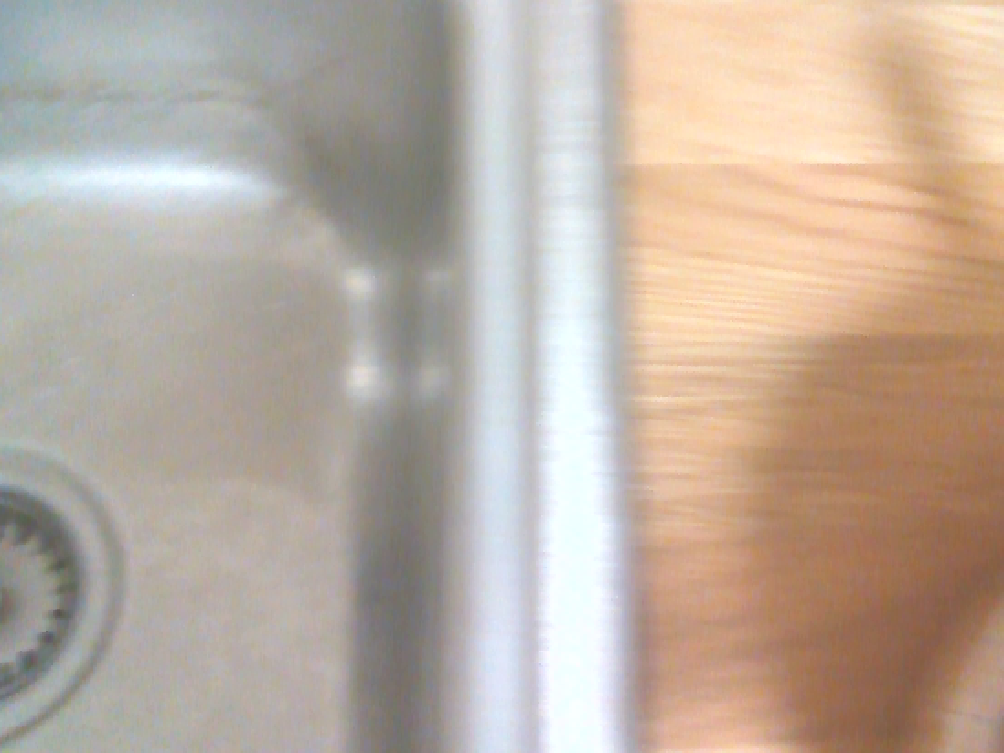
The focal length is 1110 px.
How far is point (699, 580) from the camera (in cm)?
26.7
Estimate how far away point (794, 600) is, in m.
0.268
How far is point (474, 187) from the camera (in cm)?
29.1
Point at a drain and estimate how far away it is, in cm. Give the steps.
Position in the image: (50, 569)
Edges: (51, 461), (51, 710)
Apparent span = 710 − 461 = 249 px
Actual span ≈ 9.4 cm
Depth = focal length × actual span ÷ apparent span = 1110 × 9.4 ÷ 249 = 41.9 cm
